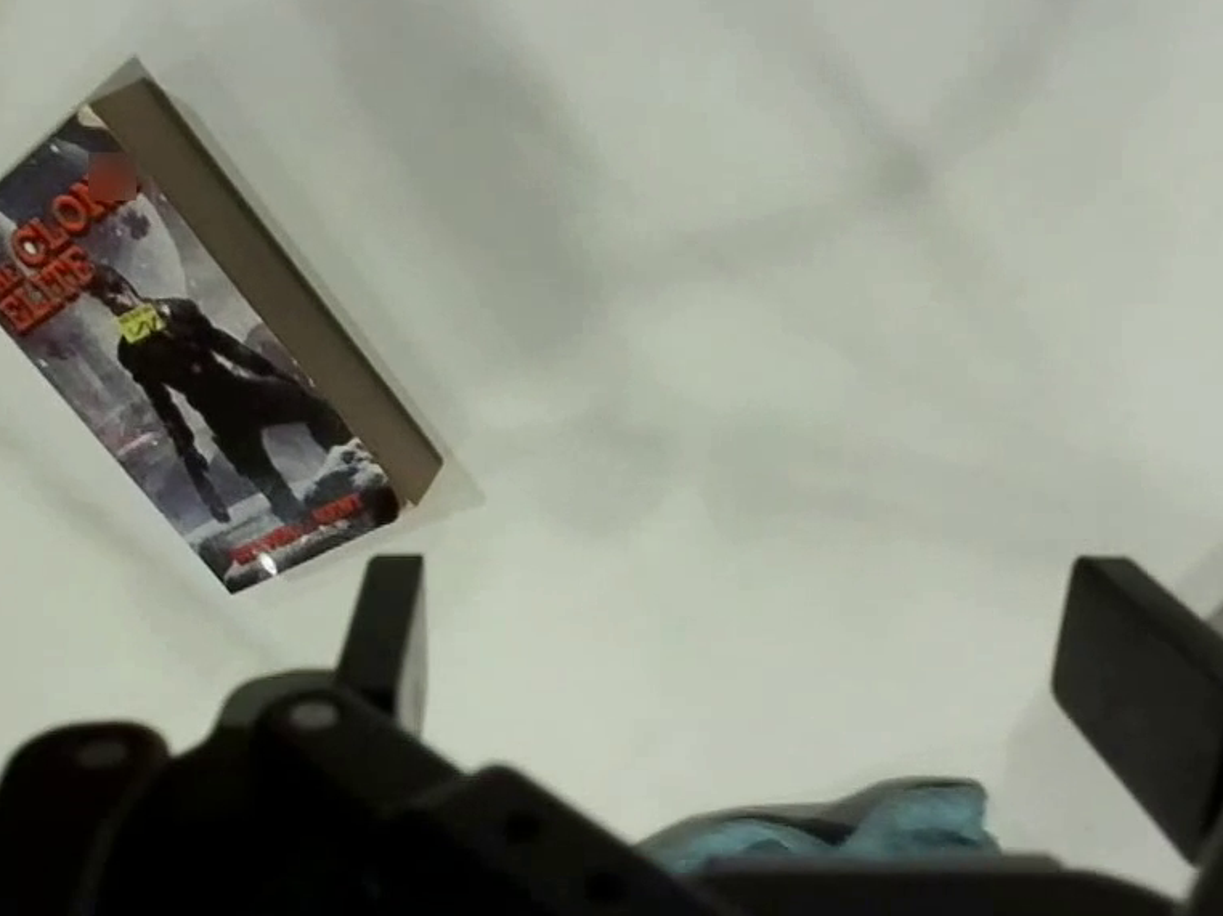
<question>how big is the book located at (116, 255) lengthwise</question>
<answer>16.9 centimetres</answer>
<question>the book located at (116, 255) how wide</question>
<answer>10.2 centimetres</answer>
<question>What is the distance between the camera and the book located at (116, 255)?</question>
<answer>39.7 centimetres</answer>
